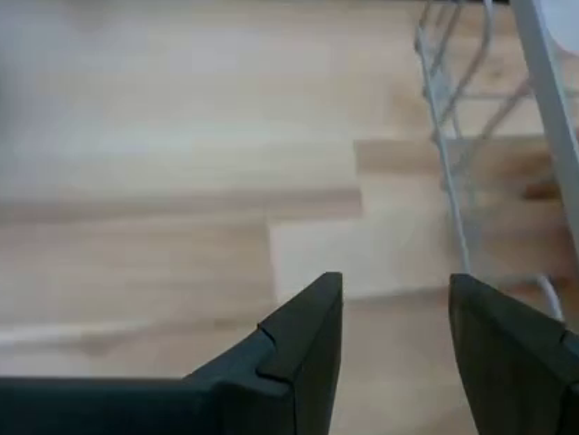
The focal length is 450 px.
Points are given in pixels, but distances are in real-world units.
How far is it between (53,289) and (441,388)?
19.7cm

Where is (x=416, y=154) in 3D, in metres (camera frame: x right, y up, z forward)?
(0.076, 0.038, 0.262)

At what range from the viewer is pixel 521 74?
28.3 cm

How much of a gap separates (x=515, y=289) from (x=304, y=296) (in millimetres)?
205

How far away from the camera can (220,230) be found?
0.239 meters

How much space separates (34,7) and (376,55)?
190 millimetres

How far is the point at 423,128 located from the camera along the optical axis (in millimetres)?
266

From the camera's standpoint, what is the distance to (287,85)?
26.3 centimetres

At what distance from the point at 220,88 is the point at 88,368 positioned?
0.510 ft

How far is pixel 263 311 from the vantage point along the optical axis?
0.231m

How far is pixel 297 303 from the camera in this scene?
0.283 ft

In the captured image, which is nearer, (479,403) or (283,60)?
(479,403)

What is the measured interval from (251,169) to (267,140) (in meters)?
0.020

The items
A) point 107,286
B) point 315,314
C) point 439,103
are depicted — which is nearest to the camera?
point 315,314

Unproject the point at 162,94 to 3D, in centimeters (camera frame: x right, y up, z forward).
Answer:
(-6.8, 6.7, 25.4)

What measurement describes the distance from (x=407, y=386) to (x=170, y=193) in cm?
15.8

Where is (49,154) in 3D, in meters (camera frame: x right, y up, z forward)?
(-0.118, 0.032, 0.240)

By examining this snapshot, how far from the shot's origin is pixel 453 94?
0.901ft

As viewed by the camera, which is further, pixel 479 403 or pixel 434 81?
pixel 434 81

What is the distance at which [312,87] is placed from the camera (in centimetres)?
26.5

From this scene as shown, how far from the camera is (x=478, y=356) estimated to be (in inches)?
3.15

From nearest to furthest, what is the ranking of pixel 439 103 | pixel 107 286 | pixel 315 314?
pixel 315 314 → pixel 107 286 → pixel 439 103

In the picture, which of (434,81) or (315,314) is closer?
(315,314)
